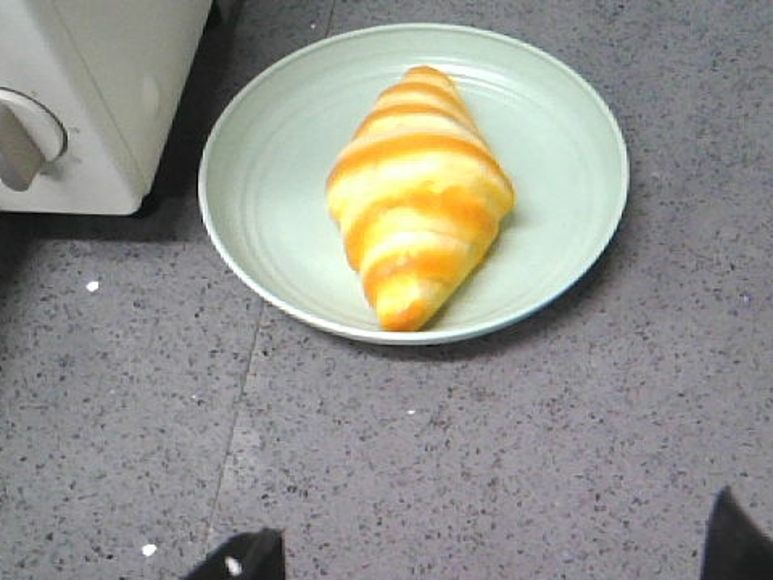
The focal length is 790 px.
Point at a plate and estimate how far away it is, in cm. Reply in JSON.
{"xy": [276, 140], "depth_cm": 39.5}
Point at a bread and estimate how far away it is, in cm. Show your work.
Location: (419, 192)
Edge pixels: (343, 239), (492, 155)
Span in the image = sqrt((492 - 343)^2 + (239 - 155)^2) = 171 px
Physical span: about 7.4 cm
Distance from the camera = focal length * physical span / span in the image = 790 * 7.4 / 171 = 34.2 cm
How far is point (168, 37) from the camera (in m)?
0.366
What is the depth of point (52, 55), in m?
0.279
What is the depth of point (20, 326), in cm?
35.5
